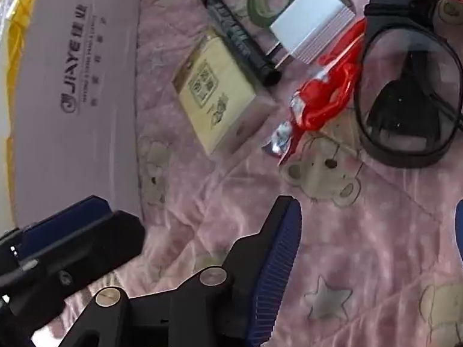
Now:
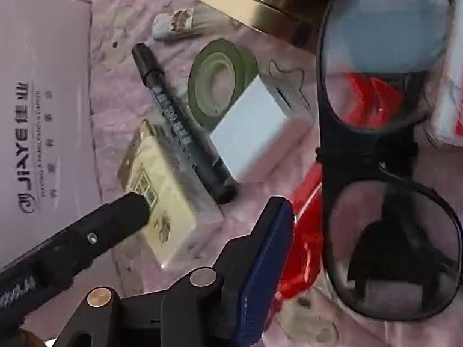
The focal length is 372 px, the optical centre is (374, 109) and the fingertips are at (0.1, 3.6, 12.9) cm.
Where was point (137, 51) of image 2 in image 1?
out of view
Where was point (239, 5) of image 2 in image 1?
out of view
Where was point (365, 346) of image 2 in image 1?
[384, 196]
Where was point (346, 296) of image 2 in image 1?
[369, 134]
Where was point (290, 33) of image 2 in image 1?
out of view
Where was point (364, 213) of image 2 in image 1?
[387, 71]
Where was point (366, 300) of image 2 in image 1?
[385, 139]
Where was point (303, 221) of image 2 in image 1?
[347, 59]
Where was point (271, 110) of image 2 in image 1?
out of view
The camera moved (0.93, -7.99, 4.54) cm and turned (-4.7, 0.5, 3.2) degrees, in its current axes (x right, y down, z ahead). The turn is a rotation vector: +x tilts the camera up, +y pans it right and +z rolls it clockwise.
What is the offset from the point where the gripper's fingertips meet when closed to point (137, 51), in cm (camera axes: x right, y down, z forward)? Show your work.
Same point in image 1: out of view, so can't triangulate
Estimated depth: about 21.7 cm
Right of the camera: about -16.4 cm
Down from the camera: about -4.0 cm
Offset = (right, down, depth) - fingertips = (-16.4, -4.0, 21.7) - (0.1, 3.6, 12.9) = (-16.5, -7.6, 8.8) cm
Is that point where the fingertips would close? no
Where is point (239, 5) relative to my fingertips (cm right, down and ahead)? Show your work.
Same point in image 1: out of view, so can't triangulate
Estimated depth: about 13.2 cm
Right of the camera: about -5.2 cm
Down from the camera: about -4.0 cm
Offset = (right, down, depth) - fingertips = (-5.2, -4.0, 13.2) - (0.1, 3.6, 12.9) = (-5.3, -7.6, 0.3) cm
Is that point where the fingertips would close? no
